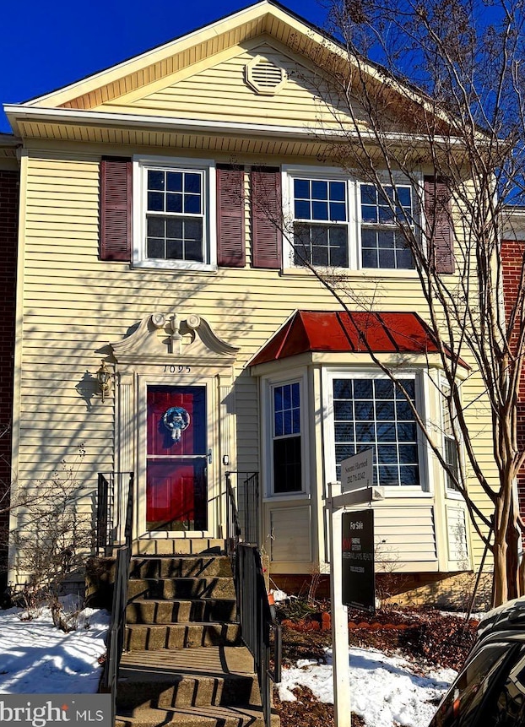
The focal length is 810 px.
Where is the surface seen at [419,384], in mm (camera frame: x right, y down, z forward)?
(2100, 281, 10867)

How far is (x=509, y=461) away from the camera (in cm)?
726

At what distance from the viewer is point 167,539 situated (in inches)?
405

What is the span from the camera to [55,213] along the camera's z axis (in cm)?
1112

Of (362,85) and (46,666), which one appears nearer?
(46,666)

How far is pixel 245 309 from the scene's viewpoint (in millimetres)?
11301

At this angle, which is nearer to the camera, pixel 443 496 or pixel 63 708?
pixel 63 708

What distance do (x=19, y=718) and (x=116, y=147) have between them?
7938 millimetres

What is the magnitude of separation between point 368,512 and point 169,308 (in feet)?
20.9

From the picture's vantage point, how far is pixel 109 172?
11279 mm

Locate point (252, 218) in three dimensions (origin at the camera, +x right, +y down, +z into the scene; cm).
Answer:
(-14, -206, 1156)

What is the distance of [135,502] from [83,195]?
4.27 meters

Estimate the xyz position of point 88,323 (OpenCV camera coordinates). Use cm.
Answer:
(-233, -53, 1089)

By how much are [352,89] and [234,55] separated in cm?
269

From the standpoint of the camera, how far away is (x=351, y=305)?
11.5 meters

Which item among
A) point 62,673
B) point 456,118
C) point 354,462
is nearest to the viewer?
point 354,462

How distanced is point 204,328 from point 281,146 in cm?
288

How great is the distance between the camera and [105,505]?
9962 millimetres

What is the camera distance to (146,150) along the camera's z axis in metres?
11.5

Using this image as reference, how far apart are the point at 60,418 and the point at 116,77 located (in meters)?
4.77

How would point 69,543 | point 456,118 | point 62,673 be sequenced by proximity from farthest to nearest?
point 69,543 → point 456,118 → point 62,673

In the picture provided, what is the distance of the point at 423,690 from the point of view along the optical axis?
727 cm
